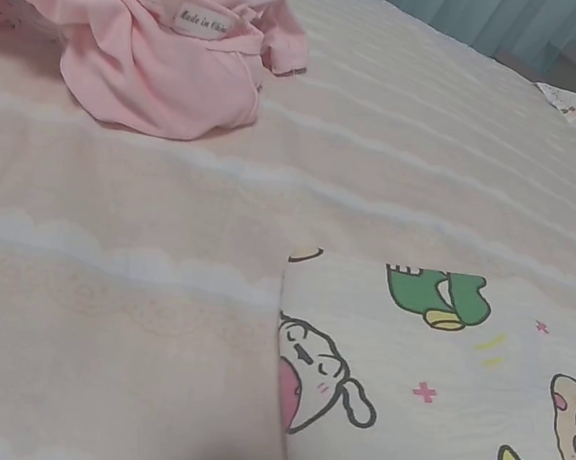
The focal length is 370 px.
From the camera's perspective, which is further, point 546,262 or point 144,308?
point 546,262

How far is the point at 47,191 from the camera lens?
0.492 feet

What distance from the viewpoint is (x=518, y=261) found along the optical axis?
225mm

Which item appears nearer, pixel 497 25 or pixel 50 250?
pixel 50 250

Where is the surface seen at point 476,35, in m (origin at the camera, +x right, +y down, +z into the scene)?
(0.708, -0.809, 1.312)

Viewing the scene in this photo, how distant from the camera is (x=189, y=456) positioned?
95 mm

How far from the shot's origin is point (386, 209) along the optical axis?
212 millimetres

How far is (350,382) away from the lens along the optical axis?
100mm

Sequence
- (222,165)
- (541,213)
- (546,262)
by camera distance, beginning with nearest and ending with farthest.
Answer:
(222,165) < (546,262) < (541,213)

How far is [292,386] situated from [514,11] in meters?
1.74

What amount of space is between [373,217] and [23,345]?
0.552 ft

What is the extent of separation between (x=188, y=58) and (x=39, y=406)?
173 millimetres

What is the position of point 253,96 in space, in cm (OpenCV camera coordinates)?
(-2.2, -7.9, 22.2)

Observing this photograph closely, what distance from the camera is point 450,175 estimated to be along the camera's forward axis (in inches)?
11.03

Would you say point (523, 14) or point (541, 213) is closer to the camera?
point (541, 213)

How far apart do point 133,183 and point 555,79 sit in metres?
1.78

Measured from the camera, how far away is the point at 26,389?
0.10 meters

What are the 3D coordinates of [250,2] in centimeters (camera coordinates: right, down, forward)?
(-3.2, -16.8, 26.3)

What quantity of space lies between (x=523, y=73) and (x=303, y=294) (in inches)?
65.33

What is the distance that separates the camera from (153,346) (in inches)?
4.60

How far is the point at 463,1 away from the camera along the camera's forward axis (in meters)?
1.23

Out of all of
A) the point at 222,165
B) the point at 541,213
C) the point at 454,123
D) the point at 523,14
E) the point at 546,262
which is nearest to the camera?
the point at 222,165

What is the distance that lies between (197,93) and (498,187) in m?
0.26
